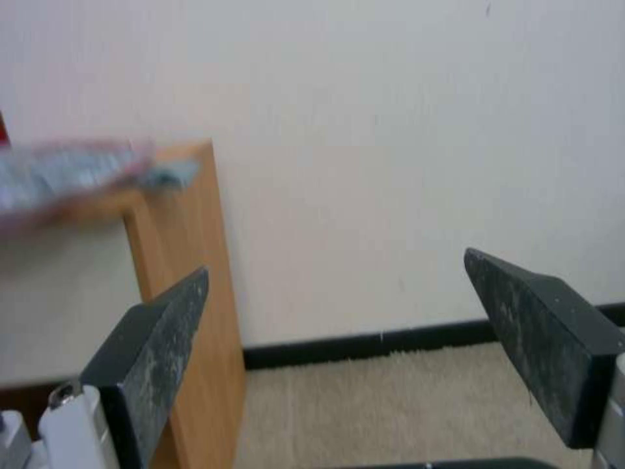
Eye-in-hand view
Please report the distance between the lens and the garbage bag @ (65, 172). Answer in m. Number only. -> 0.36
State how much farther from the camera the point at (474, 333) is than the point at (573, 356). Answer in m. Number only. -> 0.74
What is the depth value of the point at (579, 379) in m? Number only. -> 0.08
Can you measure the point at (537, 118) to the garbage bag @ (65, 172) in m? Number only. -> 0.83
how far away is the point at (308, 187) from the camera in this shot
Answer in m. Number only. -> 0.70
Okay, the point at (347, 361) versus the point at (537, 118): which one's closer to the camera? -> point at (537, 118)
